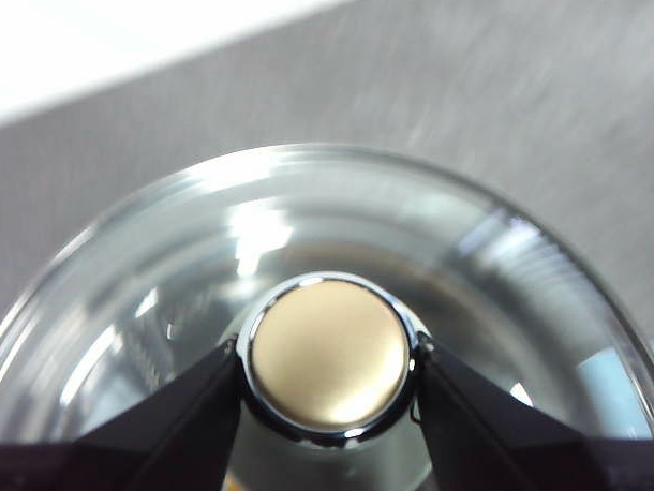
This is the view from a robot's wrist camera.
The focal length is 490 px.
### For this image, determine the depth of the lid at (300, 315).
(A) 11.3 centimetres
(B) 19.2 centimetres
(A)

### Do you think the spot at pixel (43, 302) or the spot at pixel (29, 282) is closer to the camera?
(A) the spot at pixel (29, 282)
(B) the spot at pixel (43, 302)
(B)

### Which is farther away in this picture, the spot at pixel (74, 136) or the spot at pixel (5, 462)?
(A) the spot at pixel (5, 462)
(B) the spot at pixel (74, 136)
(B)

